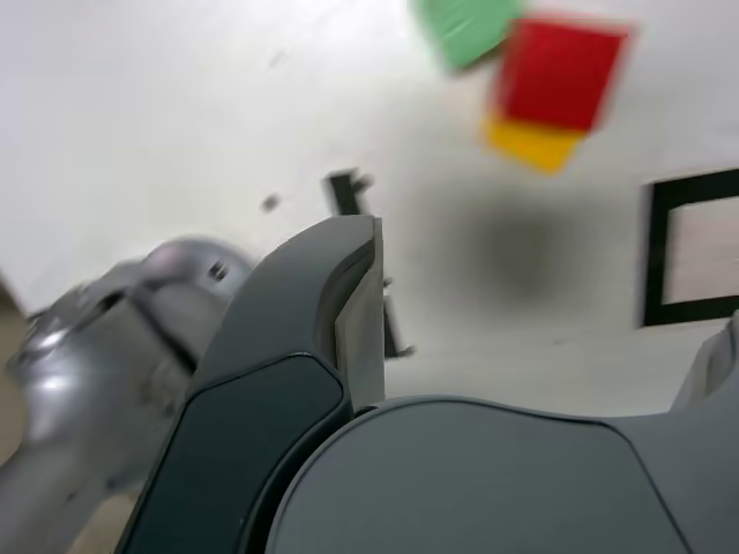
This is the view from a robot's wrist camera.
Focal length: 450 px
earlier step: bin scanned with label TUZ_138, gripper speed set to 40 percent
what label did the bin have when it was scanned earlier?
the bin's label was TUZ_138.
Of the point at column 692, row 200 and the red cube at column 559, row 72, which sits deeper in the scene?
point at column 692, row 200
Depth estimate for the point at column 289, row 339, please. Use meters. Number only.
0.078
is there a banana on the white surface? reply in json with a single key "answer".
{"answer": "no"}
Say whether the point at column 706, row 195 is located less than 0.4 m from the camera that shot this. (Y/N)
Y
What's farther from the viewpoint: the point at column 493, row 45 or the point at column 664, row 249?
point at column 664, row 249
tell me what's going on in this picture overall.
a grey gripper is held over a pale, slightly blurry work surface. there are green, red and yellow pieces near the top, a black square outline on the right and a thin dark object partly hidden behind the gripper. a shiny silver metal part sits at the lower left.
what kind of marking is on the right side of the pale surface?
it's a thick black square outline with a light middle, cut off by the edge of the photo.
